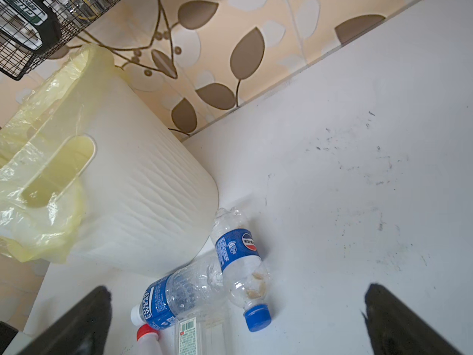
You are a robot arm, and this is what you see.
1. Approach-axis distance from fingertips to the red cap @ x=145, y=329, please. Answer in a sentence.
Projected onto the approach axis, the distance from the fingertips to the red cap @ x=145, y=329 comes to 179 mm.
2. What planar move lines the claw up with the red cap @ x=145, y=329, no forward motion? Answer in a sentence.
To point right at the red cap @ x=145, y=329, I need to shift 144 mm left and 314 mm down.
3. How far away does the blue-capped bottle @ x=246, y=280 sit from the point where this was shot? Answer in a sentence.
Measured from the camera, the blue-capped bottle @ x=246, y=280 is 330 mm away.
